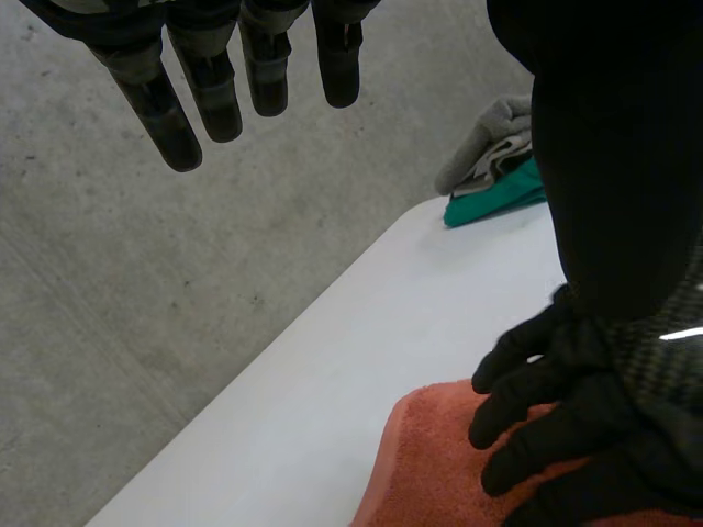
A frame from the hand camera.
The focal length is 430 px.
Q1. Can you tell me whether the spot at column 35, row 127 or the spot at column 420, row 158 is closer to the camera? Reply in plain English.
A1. The spot at column 35, row 127 is closer.

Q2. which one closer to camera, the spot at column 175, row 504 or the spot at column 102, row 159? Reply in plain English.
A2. The spot at column 175, row 504 is nearer.

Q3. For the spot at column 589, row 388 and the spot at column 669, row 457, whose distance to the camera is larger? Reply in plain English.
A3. That's the spot at column 589, row 388.

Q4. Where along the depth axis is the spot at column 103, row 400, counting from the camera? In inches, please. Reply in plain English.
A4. The depth is 23.1 inches.

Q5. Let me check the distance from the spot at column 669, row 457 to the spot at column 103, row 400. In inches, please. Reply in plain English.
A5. Around 25.4 inches, point to point.

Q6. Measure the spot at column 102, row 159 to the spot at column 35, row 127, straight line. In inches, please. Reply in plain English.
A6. My estimate is 3.4 inches.

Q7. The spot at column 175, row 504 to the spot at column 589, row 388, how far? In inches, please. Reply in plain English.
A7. Just about 18.3 inches.

